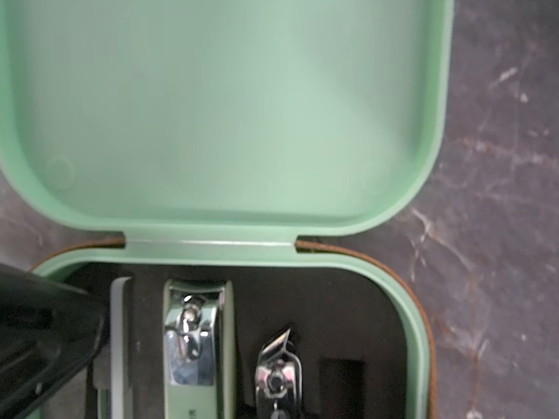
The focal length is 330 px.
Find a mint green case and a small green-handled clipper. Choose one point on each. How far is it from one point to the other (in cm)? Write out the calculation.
Mint green case: pixel (215, 113), depth ≈ 8.6 cm
Small green-handled clipper: pixel (199, 346), depth ≈ 8.4 cm
Gap across the image ≈ 5.6 cm
Depth gap = 8.6 - 8.4 = 0.2 cm
Distance = √(gap across the image² + depth gap²) = √(5.6² + 0.2²) = 5.6 cm
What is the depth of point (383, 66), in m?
0.09
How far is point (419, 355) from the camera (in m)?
0.09
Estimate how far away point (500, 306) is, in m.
0.09
